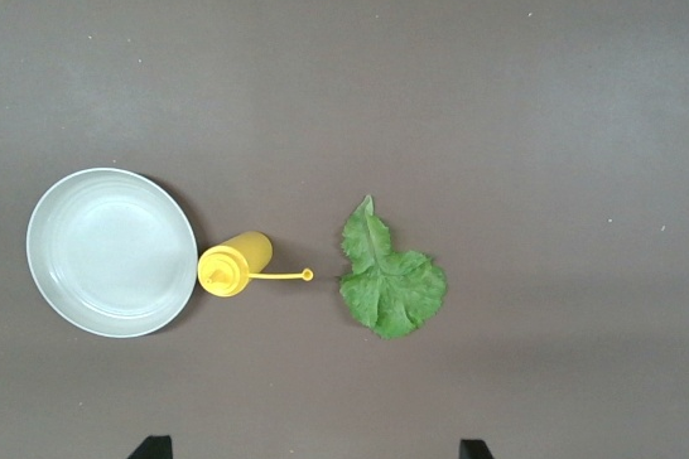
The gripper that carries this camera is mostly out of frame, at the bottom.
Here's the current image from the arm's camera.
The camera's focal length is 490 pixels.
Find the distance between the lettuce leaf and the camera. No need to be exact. 58 centimeters
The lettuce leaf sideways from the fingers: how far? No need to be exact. right: 6 centimeters
